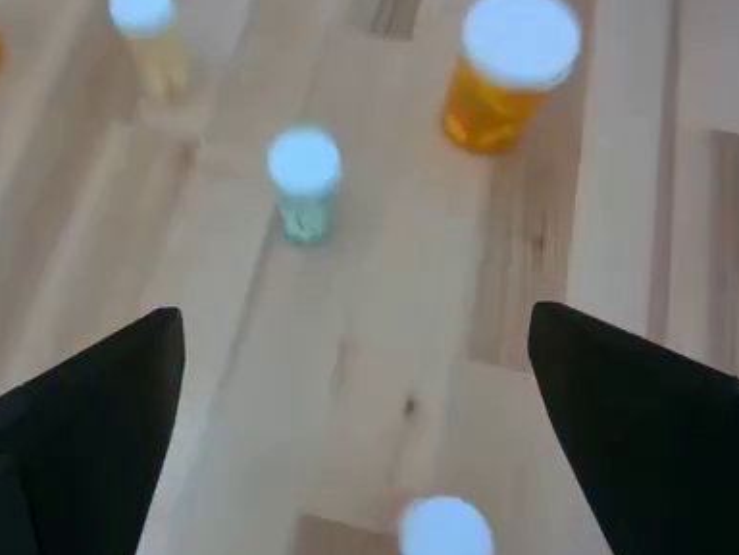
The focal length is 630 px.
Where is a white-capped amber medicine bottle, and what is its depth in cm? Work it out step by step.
Location: (518, 27)
Opposite edges: (462, 54), (557, 86)
Size in the image = √((557 − 462)² + (86 − 54)²) = 100 px
Real size ≈ 3.8 cm
Depth = focal length × real size ÷ size in the image = 630 × 3.8 ÷ 100 = 23.9 cm
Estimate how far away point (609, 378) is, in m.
0.082
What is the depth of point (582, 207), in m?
0.288
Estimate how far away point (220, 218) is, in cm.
28.8
